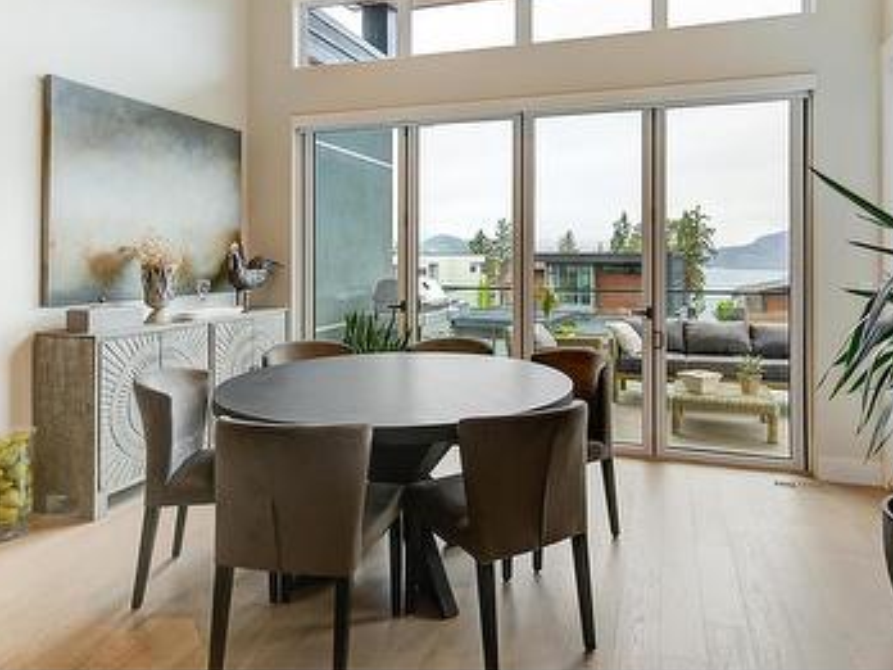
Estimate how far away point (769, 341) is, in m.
3.93
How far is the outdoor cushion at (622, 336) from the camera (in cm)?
416.8
